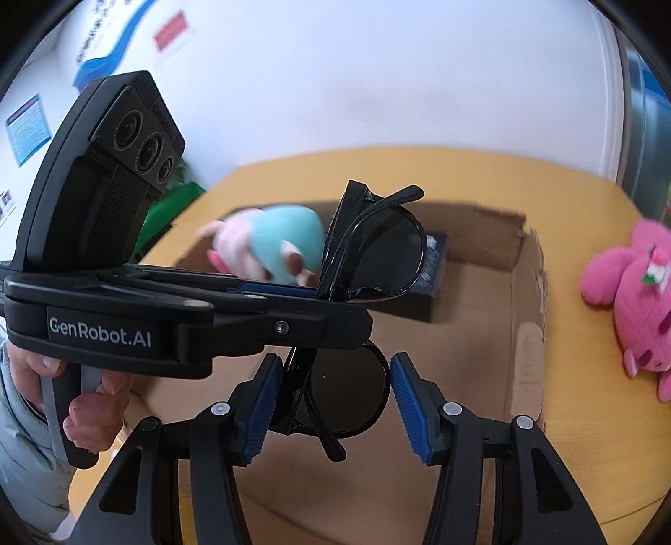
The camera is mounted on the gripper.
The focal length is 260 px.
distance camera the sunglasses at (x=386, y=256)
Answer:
Approximately 0.122 meters.
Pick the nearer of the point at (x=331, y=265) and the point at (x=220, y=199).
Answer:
The point at (x=331, y=265).
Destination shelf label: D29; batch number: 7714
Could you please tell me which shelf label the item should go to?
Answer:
The item should go to shelf D29.
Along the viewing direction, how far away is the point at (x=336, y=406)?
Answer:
Approximately 0.108 meters.
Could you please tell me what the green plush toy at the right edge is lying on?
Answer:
It's pink, not green; a table.
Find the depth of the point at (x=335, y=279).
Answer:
Approximately 0.112 meters.
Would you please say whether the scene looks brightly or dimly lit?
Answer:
Brightly lit.
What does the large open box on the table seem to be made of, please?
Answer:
Cardboard.
